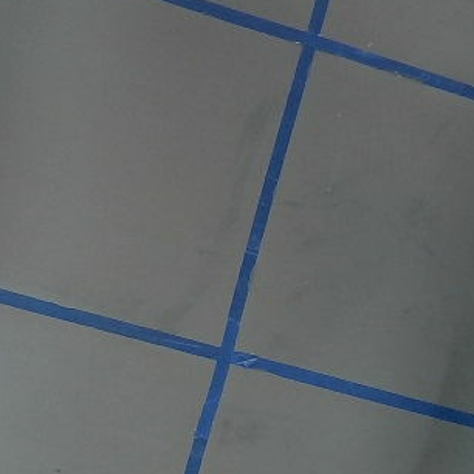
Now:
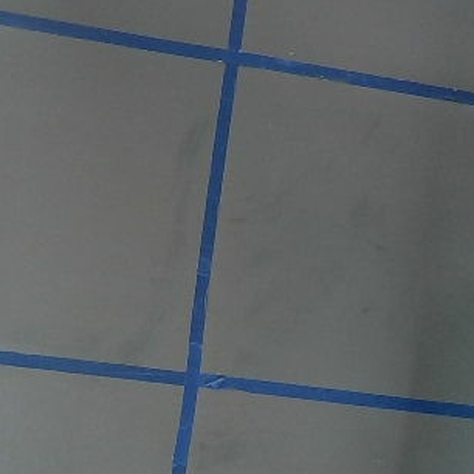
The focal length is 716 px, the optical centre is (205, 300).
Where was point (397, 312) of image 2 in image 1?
[437, 317]
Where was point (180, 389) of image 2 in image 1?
[212, 363]
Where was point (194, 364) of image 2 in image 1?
[229, 341]
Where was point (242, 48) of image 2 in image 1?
[321, 33]
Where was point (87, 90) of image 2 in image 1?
[162, 53]
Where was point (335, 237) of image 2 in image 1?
[386, 235]
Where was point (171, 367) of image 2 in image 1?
[206, 340]
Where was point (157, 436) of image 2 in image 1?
[183, 406]
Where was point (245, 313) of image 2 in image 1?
[287, 297]
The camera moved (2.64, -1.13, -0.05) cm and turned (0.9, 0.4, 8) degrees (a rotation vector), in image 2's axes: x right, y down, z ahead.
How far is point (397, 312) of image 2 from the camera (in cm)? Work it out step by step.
In image 1: (437, 317)
Lens distortion: small
With the camera's turn undone = (437, 317) rotated by (-0.9, -0.4, -8) degrees = (432, 296)
Disparity in x = 432 − 397 = 35 px
Pixels from centre = 432 − 205 = 227 px
Depth = (focal length × move right − pixels from centre × move ahead) / disparity = (716 × 2.64 − 227 × (-0.05)) / 35 = (1890.24 − (-11.35)) / 35 = 1901.59 / 35 = 54.3 cm
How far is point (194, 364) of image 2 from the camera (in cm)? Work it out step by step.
In image 1: (229, 341)
Lens distortion: small
With the camera's turn undone = (229, 341) rotated by (-0.9, -0.4, -8) degrees = (230, 349)
Disparity in x = 230 − 194 = 36 px
Pixels from centre = 230 − 205 = 25 px
Depth = (focal length × move right − pixels from centre × move ahead) / disparity = (716 × 2.64 − 25 × (-0.05)) / 36 = (1890.24 − (-1.25)) / 36 = 1891.49 / 36 = 52.5 cm
